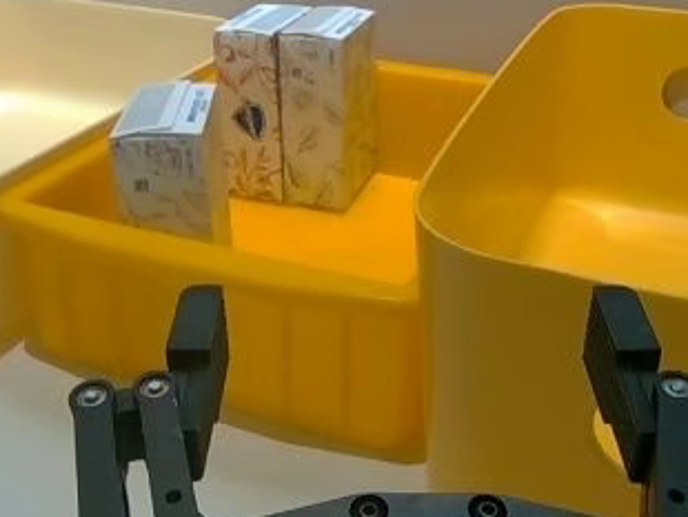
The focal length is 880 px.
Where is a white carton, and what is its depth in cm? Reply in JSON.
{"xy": [325, 49], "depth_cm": 43.7}
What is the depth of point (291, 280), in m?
0.286
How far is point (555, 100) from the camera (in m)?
0.465
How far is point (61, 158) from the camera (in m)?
0.369
